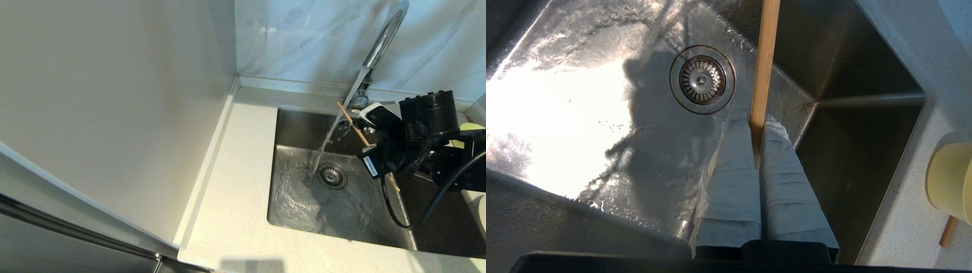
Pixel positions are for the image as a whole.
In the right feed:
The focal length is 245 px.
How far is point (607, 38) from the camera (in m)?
0.351
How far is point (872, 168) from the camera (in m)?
0.368
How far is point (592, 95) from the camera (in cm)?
35.1
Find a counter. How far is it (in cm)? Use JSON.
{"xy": [907, 223], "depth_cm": 33.9}
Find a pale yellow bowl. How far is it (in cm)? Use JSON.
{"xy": [950, 178], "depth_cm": 31.8}
